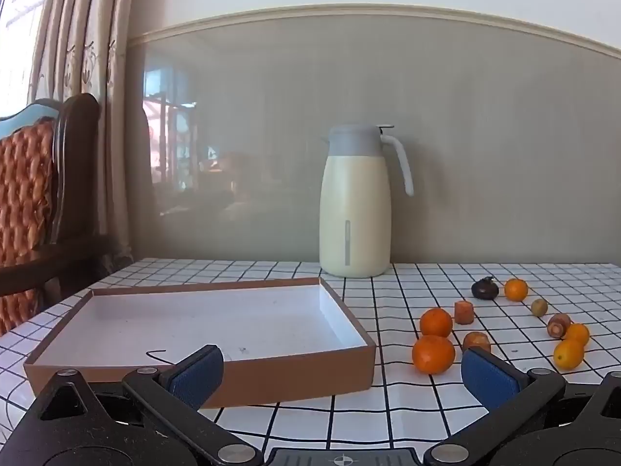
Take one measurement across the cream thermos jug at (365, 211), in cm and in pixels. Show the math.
True size ≈ 27.1 cm
Opposite edges: (364, 276), (368, 125)
Apparent size = sqrt((368 - 364)^2 + (276 - 125)^2) = 151 px
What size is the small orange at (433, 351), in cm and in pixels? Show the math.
True size ≈ 3.8 cm
Opposite edges: (433, 335), (433, 374)
Apparent size = 374 - 335 = 39 px
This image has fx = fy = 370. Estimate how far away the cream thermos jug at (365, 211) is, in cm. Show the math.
Depth = focal length * true size / apparent size = 370 * 27.1 / 151 = 66.4 cm
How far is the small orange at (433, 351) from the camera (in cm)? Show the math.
Depth = focal length * true size / apparent size = 370 * 3.8 / 39 = 36.1 cm
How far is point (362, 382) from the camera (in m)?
0.32
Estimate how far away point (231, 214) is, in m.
0.79
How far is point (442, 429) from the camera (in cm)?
26.6
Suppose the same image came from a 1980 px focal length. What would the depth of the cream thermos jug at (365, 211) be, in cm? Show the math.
Depth = focal length * true size / apparent size = 1980 * 27.1 / 151 = 355.4 cm
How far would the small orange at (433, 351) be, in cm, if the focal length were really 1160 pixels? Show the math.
Depth = focal length * true size / apparent size = 1160 * 3.8 / 39 = 113.0 cm
